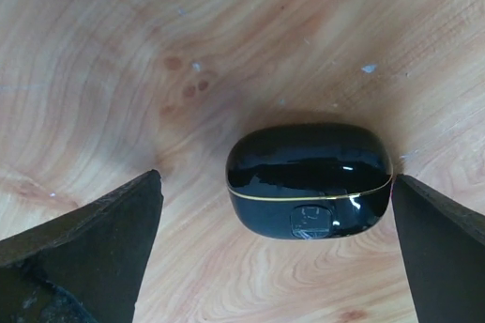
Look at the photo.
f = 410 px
In the left-right direction, the glossy black charging case near (310,169) is displaced from the claw by 1 centimetre to the right.
